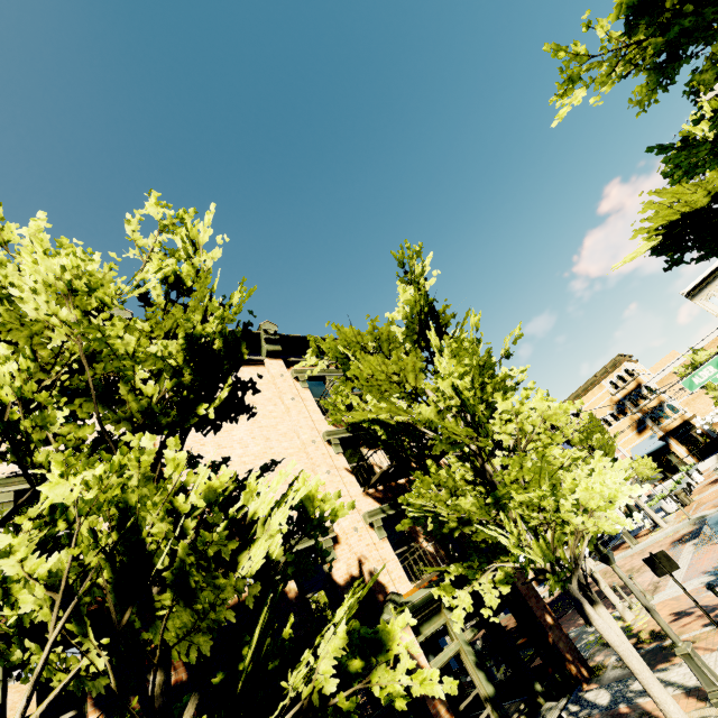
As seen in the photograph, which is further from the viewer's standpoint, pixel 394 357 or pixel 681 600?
pixel 681 600

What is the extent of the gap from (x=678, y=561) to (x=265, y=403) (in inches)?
723

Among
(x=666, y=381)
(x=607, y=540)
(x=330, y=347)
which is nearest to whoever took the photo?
(x=330, y=347)

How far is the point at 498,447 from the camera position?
13.9 meters

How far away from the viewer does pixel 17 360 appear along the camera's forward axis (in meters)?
4.88

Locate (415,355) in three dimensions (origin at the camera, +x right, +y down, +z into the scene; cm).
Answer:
(138, -10, 874)

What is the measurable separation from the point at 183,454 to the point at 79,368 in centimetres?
294

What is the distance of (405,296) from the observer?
33.5 ft

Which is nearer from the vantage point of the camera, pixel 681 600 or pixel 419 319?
pixel 419 319

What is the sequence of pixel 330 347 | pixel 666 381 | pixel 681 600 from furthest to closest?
1. pixel 666 381
2. pixel 681 600
3. pixel 330 347

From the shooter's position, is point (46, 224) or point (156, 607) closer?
point (156, 607)

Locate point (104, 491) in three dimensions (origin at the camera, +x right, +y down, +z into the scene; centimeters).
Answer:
(-224, 117, 316)

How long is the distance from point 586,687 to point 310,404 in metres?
11.5

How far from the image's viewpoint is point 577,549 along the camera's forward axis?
7.45 meters

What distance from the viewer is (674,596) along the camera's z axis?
12.0 metres

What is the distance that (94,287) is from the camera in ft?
15.1

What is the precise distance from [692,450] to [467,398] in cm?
4251

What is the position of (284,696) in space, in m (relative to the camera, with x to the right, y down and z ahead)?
(-0.84, 3.79, 4.04)

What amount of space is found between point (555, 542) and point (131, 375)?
8.01m

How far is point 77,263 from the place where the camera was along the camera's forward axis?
4.50 m

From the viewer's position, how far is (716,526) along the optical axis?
641 inches

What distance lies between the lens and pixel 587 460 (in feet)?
73.3

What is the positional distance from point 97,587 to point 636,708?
36.2 feet
